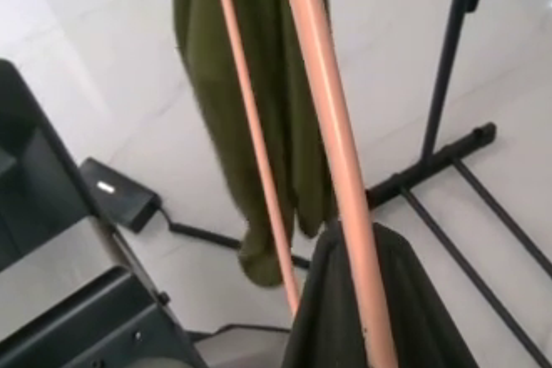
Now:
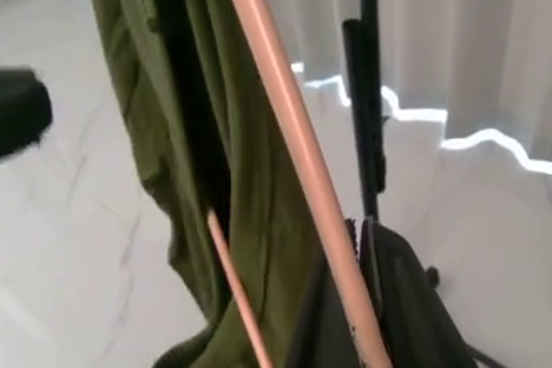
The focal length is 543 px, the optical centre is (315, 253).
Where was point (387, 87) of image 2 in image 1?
out of view
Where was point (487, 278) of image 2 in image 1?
[542, 151]
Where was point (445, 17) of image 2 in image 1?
out of view
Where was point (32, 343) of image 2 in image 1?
[96, 83]
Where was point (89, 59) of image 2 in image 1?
out of view
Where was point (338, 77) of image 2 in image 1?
out of view
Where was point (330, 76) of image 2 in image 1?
out of view
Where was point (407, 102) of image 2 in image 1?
out of view
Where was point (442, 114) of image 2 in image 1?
out of view
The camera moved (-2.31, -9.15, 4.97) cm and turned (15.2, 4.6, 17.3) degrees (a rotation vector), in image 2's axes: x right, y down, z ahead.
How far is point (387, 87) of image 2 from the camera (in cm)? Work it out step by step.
Same point in image 1: out of view, so can't triangulate
Depth by eye ≈ 171.0 cm
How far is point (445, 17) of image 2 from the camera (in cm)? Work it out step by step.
Same point in image 1: out of view, so can't triangulate
Depth by eye ≈ 139.3 cm
